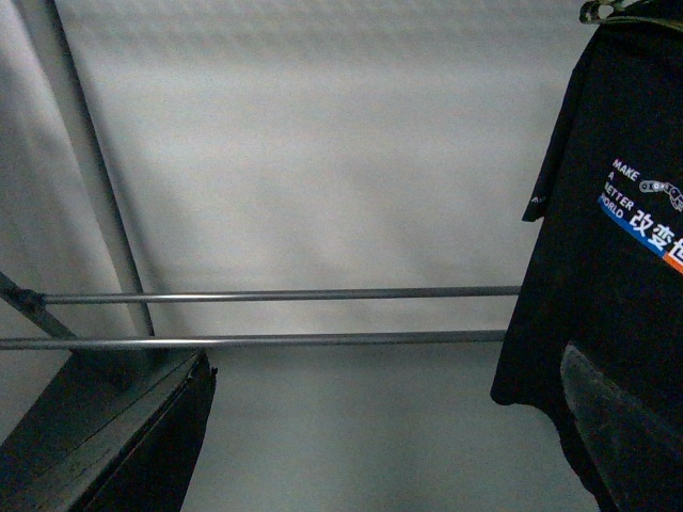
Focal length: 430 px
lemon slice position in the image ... Lemon slice not found.
